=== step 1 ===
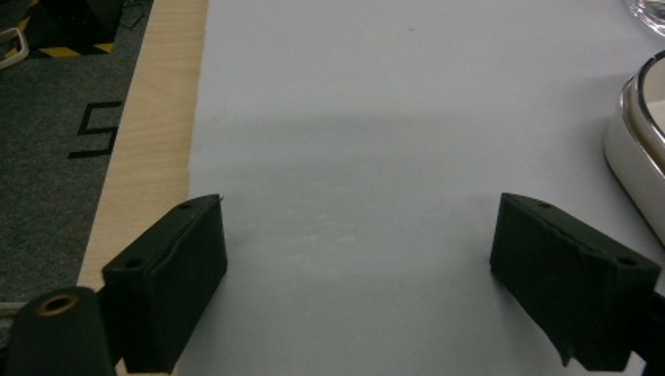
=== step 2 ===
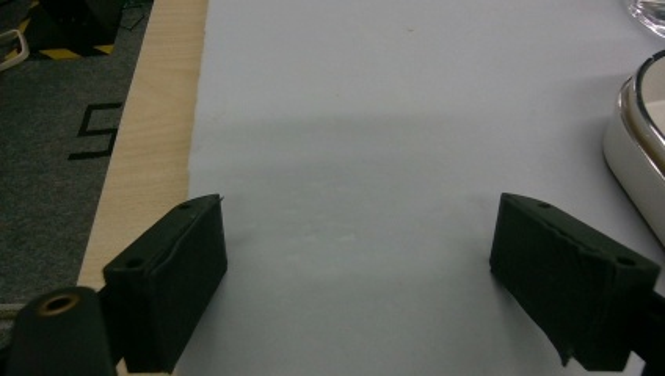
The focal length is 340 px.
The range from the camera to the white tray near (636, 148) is 100 millimetres.
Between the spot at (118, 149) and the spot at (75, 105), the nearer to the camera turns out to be the spot at (118, 149).
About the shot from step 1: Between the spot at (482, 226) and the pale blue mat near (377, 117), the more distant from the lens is the pale blue mat near (377, 117).
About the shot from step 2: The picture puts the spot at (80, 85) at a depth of 1041 millimetres.
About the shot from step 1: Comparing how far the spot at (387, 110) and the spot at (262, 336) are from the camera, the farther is the spot at (387, 110).
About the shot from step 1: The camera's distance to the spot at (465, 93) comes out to 136 millimetres.
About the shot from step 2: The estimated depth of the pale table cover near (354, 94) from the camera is 137 millimetres.
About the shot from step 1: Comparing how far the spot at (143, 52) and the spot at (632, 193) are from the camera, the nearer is the spot at (632, 193).
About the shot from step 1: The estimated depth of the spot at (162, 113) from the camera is 155 millimetres.
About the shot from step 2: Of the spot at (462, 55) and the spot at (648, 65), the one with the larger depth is the spot at (462, 55).
